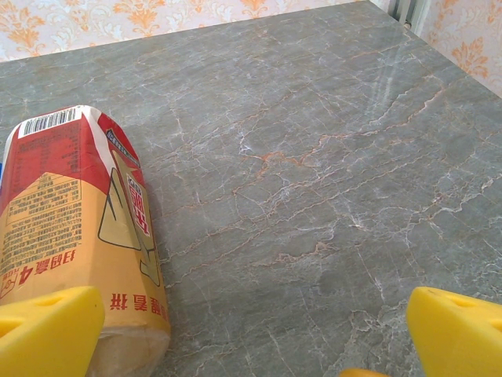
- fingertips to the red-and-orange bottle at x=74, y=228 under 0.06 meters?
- No
